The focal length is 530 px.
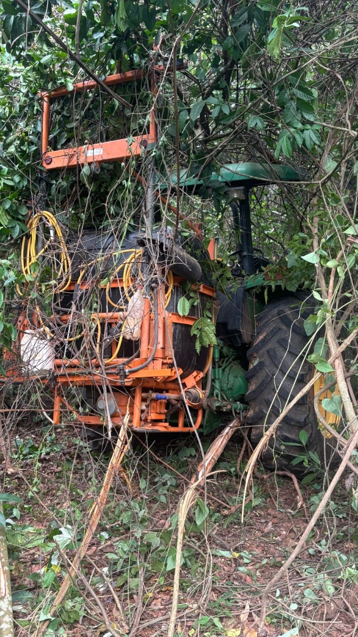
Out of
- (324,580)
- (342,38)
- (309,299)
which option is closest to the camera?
(324,580)

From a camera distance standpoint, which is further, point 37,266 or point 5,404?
point 5,404

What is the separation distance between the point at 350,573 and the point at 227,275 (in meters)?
1.81

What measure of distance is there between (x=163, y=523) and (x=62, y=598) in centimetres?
78

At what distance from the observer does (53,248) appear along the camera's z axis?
3.11m

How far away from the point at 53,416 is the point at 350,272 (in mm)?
1868

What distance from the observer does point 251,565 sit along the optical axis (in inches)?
100

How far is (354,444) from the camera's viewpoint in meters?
2.25

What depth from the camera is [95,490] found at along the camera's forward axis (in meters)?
2.92

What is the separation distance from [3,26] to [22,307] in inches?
56.9

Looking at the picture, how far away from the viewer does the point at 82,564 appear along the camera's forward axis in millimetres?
2381

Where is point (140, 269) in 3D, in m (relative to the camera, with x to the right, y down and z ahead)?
(-0.19, -0.25, 2.71)

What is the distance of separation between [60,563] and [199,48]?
9.13ft

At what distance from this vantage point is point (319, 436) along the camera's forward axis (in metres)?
3.07

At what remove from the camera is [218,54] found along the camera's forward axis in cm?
312

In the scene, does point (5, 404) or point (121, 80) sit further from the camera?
point (5, 404)

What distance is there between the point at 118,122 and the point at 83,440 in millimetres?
1943

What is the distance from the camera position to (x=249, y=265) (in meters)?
3.67

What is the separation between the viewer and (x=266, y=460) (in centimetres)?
302

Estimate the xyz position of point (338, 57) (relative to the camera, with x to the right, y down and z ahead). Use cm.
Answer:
(86, -140, 287)

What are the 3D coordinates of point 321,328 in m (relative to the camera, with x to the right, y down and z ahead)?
(0.85, 0.06, 3.19)

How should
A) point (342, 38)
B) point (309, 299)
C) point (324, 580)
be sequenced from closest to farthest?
point (324, 580) → point (342, 38) → point (309, 299)

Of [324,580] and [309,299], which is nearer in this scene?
[324,580]
